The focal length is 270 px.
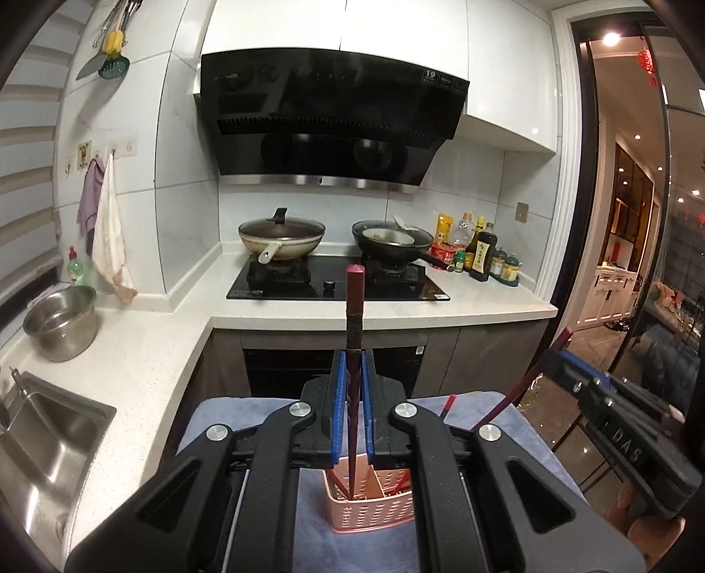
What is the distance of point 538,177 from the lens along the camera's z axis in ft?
3.277

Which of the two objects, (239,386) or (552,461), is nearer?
(552,461)

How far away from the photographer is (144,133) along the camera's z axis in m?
0.464

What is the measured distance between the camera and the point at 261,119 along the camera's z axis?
0.773 m

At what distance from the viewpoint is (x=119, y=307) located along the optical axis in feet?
2.053

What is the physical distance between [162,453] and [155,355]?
255 mm

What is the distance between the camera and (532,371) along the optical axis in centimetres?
15.4

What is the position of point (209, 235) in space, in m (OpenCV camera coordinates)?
(-0.609, -0.214, 1.021)

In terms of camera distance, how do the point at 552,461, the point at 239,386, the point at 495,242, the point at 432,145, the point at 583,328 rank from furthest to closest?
the point at 583,328 > the point at 495,242 > the point at 432,145 > the point at 239,386 > the point at 552,461

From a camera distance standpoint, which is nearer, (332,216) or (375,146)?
(375,146)

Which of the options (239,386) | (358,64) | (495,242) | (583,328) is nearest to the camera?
(358,64)

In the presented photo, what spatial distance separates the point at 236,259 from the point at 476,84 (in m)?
1.215

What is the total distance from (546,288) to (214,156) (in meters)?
1.571

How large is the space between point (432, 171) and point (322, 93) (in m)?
0.715

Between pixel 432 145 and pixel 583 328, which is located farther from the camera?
pixel 583 328

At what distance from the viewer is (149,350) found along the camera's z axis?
506mm

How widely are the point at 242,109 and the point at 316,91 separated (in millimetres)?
251

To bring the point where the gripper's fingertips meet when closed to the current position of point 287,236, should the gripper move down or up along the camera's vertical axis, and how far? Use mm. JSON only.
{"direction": "up", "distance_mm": 203}

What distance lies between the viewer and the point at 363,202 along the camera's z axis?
1.233 meters

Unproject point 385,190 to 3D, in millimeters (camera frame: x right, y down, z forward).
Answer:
(155, -452, 1225)

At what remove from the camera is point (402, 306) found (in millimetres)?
869

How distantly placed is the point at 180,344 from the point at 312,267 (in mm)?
639

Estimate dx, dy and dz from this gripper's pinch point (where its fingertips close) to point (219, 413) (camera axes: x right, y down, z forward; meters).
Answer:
(-0.273, 0.226, 0.332)

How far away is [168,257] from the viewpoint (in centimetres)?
66.9

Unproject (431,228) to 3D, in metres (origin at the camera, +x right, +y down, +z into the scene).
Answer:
(0.404, -0.296, 1.343)

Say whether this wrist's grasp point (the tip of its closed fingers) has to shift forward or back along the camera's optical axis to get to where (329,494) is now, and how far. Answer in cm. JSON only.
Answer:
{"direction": "forward", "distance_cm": 9.6}

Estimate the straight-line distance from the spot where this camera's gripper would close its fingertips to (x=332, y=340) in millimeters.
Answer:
689
